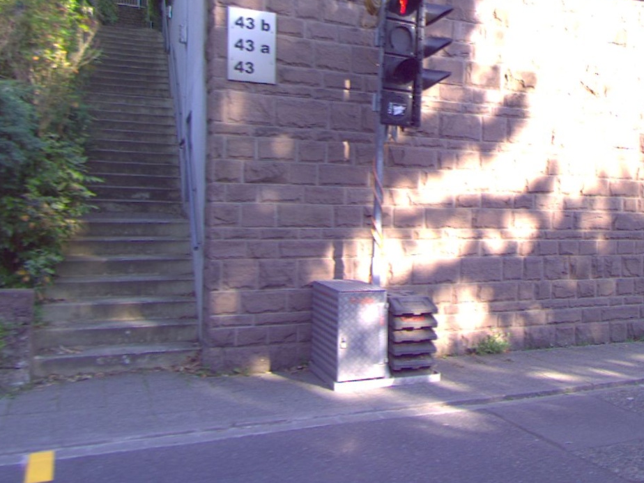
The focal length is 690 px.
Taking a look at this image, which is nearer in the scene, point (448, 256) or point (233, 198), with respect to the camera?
point (233, 198)

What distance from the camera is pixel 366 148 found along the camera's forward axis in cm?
646

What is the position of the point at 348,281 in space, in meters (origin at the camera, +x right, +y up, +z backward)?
(0.25, -0.35, -6.16)

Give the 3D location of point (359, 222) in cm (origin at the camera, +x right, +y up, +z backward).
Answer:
(37, 17, -650)

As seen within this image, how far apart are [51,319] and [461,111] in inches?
164

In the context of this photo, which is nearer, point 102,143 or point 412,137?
point 412,137

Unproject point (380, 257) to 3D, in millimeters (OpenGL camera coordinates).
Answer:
(566, -145, -6519)

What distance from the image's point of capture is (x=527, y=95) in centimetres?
698

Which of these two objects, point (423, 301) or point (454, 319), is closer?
point (423, 301)

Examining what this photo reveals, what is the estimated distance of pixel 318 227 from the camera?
6395mm

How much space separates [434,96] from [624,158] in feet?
8.17

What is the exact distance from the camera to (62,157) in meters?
6.62

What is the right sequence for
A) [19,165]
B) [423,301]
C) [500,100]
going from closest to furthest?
[423,301]
[19,165]
[500,100]

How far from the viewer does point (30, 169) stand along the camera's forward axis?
21.2 feet

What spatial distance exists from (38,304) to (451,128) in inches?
158

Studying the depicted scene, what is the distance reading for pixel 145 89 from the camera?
1343cm

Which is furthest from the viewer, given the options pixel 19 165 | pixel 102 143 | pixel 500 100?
pixel 102 143

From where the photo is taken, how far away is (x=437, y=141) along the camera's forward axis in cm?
667

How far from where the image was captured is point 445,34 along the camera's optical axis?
663 centimetres

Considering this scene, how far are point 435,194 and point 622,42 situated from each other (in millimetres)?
2969

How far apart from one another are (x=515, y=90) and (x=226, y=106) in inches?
116

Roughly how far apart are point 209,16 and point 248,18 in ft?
1.09

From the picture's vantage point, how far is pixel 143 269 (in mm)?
7371
